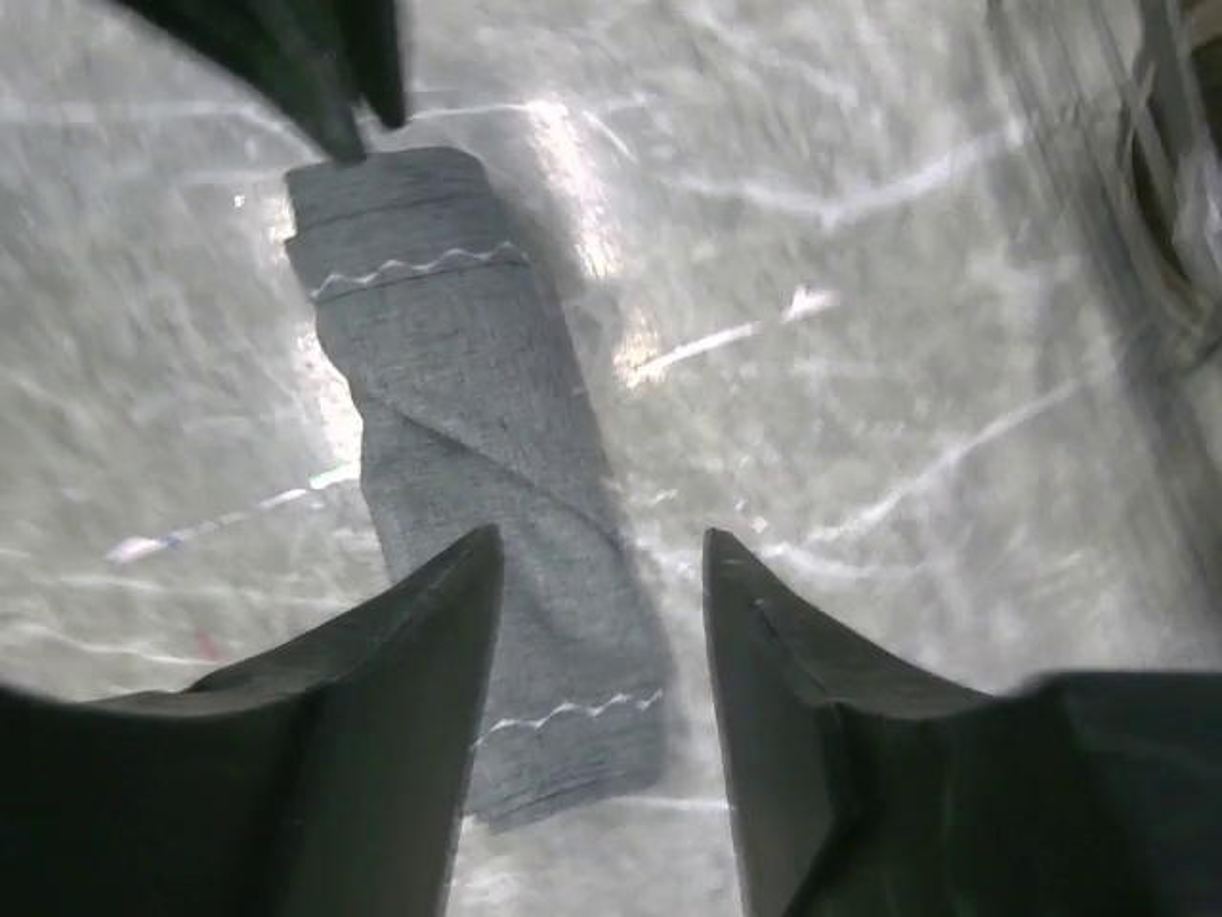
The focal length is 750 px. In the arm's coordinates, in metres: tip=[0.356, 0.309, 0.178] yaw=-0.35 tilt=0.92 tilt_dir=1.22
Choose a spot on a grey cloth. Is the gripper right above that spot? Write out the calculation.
Grey cloth: at (451, 352)
Going straight down, the gripper lands at: (613, 516)
Gap right in the picture ≈ -0.060 m
Gap up in the picture ≈ 0.061 m
Picture right, in the arm's axes = (cos(yaw), sin(yaw)) = (cos(-0.35), sin(-0.35)) = (0.939, -0.343)
Picture up, in the arm's axes = (-sin(yaw), cos(yaw)) = (0.343, 0.939)
Move = gap right · picture right + gap up · picture up = -0.060 · (0.939, -0.343) + 0.061 · (0.343, 0.939) = (-0.035, 0.078) m
Target = tip + move = (0.356, 0.309) + (-0.035, 0.078) = (0.321, 0.387) m
Length of the move = √((-0.035)² + 0.078²) = 0.085 m
Lined up (within 0.02 m)? 0.085 ≥ 0.02, so no
